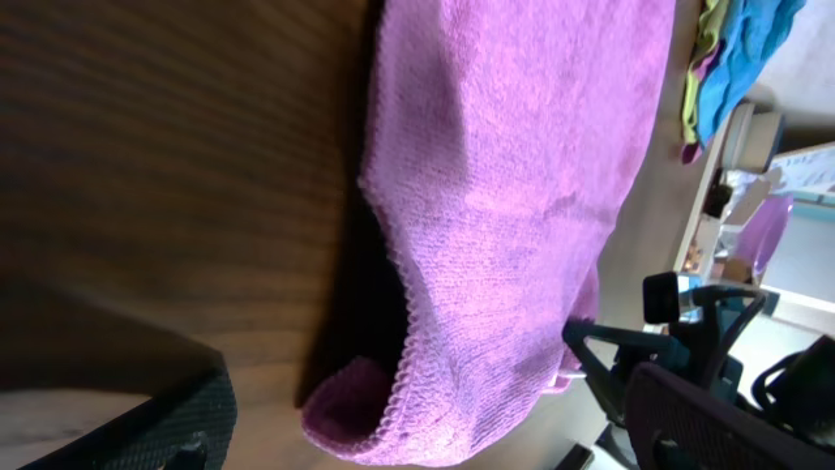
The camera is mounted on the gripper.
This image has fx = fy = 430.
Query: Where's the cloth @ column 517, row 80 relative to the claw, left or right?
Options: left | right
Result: right
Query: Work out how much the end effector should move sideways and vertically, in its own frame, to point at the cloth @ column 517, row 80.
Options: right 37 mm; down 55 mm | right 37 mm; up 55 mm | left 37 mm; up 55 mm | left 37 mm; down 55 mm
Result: right 37 mm; up 55 mm
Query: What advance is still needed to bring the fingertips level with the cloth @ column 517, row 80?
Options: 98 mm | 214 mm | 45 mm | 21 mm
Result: 98 mm
